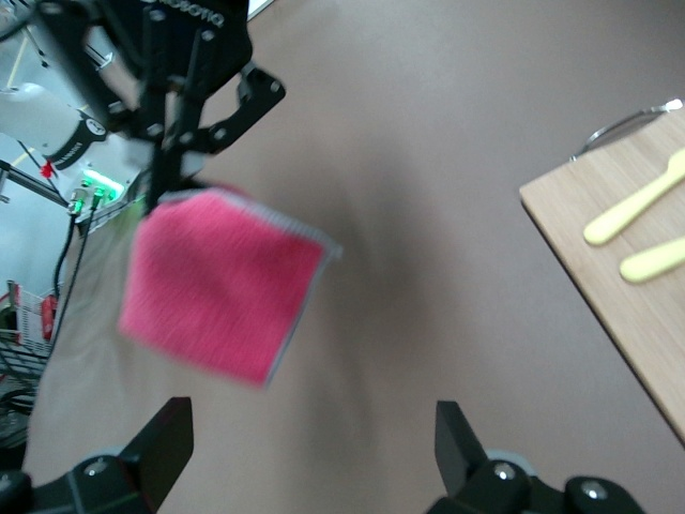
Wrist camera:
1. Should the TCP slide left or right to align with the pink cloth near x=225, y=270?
Left for the pink cloth near x=225, y=270.
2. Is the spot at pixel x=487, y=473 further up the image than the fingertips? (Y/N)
N.
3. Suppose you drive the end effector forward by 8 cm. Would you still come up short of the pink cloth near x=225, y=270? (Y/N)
N.
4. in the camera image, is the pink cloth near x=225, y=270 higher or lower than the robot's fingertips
The pink cloth near x=225, y=270 is higher in the camera image.
